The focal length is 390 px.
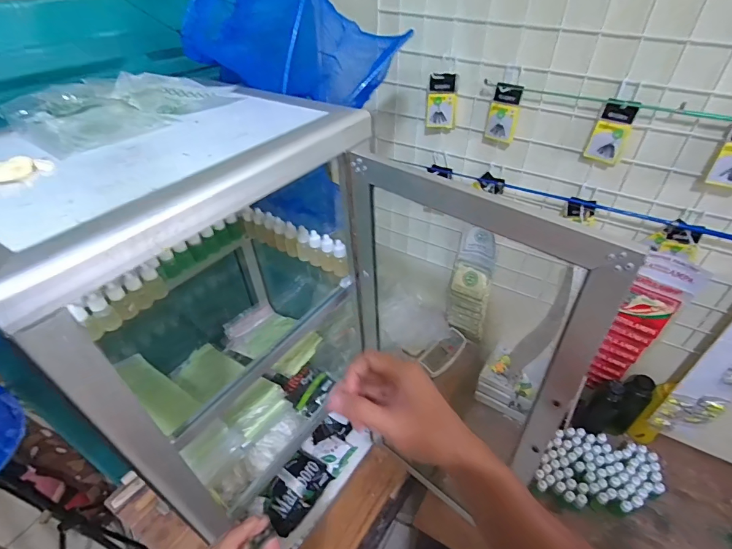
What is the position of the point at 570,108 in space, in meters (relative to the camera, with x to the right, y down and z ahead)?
(0.346, -0.279, 0.664)

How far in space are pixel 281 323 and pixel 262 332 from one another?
40 millimetres

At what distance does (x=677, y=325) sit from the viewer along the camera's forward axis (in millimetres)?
744

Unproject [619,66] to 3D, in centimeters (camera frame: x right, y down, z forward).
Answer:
(38.5, -31.4, 59.7)

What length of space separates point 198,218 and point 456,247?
0.72m

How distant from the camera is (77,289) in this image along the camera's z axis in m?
0.25

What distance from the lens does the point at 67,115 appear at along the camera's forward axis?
1.377ft

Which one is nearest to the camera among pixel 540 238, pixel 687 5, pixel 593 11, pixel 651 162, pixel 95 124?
pixel 540 238

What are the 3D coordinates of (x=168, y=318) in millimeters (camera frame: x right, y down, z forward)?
(-289, 65, 589)

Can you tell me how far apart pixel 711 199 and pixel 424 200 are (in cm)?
54.9

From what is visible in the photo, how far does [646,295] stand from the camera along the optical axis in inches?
29.12

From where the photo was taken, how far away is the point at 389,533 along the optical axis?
4.276 feet

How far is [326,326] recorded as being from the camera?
0.96 meters

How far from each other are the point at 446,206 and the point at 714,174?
515mm

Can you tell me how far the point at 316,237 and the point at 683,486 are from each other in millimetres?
952

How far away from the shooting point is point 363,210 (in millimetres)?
458

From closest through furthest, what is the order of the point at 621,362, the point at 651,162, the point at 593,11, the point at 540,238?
the point at 540,238, the point at 593,11, the point at 651,162, the point at 621,362

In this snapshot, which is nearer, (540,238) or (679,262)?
(540,238)

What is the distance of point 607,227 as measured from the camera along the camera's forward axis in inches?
28.64

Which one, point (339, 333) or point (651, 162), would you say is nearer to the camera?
point (651, 162)

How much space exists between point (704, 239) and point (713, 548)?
0.62 m

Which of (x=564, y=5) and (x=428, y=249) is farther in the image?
(x=428, y=249)

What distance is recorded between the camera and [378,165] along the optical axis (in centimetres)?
40.7
